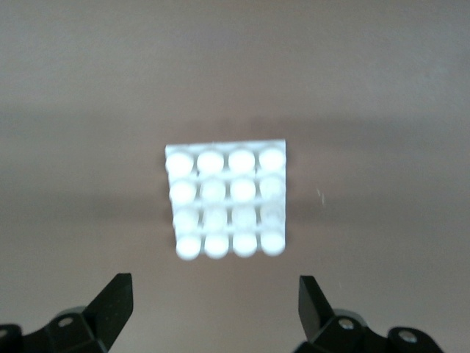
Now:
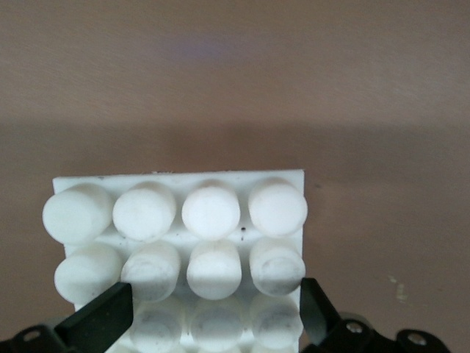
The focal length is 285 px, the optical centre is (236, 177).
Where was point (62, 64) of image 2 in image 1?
[154, 81]
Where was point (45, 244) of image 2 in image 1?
[142, 170]
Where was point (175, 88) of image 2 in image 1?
[207, 93]
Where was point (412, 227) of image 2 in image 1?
[327, 164]
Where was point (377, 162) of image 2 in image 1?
[308, 130]
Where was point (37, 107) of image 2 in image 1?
[141, 102]
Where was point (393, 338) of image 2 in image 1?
on the gripper
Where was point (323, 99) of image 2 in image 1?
[280, 98]
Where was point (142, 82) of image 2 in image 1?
[192, 90]
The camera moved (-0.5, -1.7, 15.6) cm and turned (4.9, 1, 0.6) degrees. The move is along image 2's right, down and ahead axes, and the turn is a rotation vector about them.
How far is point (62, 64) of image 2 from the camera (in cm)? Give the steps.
In image 1: (154, 81)
Lens distortion: small
Without the rotation = (154, 81) rotated by (-4.9, -1, -0.6) degrees = (150, 108)
Disparity in x = 150 - 62 = 88 px
Pixels from centre = 150 - 236 = -86 px
Depth = (focal length · move right - pixels from centre · move ahead) / disparity = (285 · (-0.5) - (-86) · 15.6) / 88 = (-142.5 - (-1341.6)) / 88 = 1199.1 / 88 = 13.6 cm
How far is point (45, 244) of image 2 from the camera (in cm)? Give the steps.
In image 1: (142, 170)
Lens distortion: small
Without the rotation = (142, 170) rotated by (-4.9, -1, -0.6) degrees = (136, 195)
Disparity in x = 136 - 45 = 91 px
Pixels from centre = 136 - 236 = -100 px
Depth = (focal length · move right - pixels from centre · move ahead) / disparity = (285 · (-0.5) - (-100) · 15.6) / 91 = (-142.5 - (-1560)) / 91 = 1417.5 / 91 = 15.6 cm
